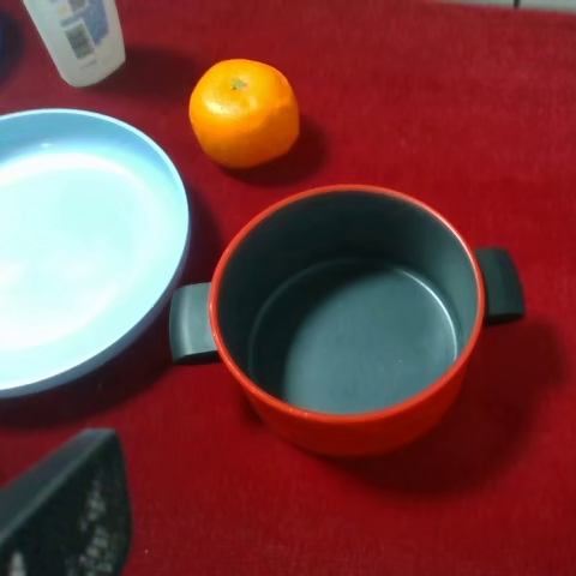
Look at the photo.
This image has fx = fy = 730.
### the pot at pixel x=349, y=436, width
~149 millimetres

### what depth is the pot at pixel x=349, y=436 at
~366 millimetres

